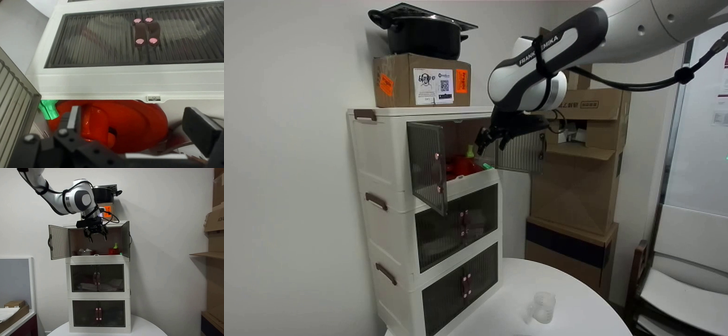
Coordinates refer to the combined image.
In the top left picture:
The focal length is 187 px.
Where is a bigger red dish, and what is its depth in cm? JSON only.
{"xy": [138, 120], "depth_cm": 38.2}
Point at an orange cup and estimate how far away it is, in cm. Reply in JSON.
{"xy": [96, 122], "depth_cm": 35.5}
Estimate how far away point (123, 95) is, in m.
0.291
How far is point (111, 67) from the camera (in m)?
0.320
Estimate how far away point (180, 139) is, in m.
0.352
